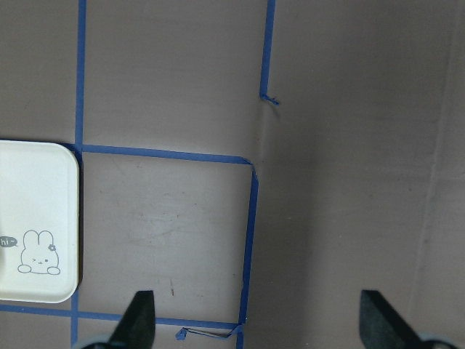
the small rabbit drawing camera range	47.0 cm
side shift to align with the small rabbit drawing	left by 28.7 cm
